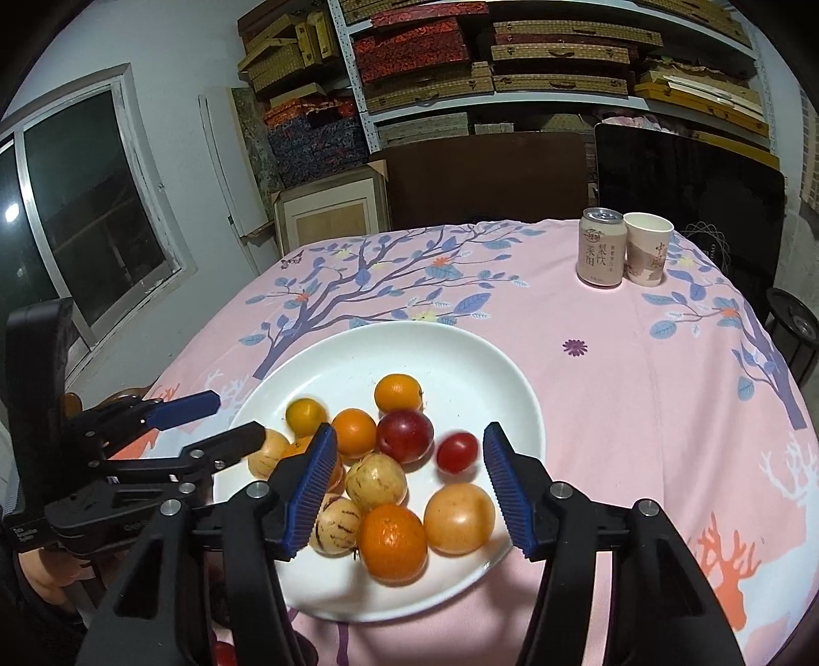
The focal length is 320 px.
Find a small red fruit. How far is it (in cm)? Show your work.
Position in the image: (405, 433)
Endpoints: (381, 419), (428, 449)
Span in the image = sqrt((428 - 381)^2 + (449 - 419)^2) = 56 px
Actual span ≈ 3.7 cm
Distance from the camera = focal length * actual span / span in the image = 320 * 3.7 / 56 = 21.1 cm
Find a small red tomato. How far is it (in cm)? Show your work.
Position in the image: (456, 454)
Endpoints: (441, 469), (474, 436)
Span in the image = sqrt((474 - 441)^2 + (469 - 436)^2) = 47 px
Actual span ≈ 2.9 cm
Distance from the camera = focal length * actual span / span in the image = 320 * 2.9 / 47 = 19.7 cm
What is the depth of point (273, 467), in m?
0.206
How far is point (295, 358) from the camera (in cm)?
30.1
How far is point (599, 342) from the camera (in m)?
0.277
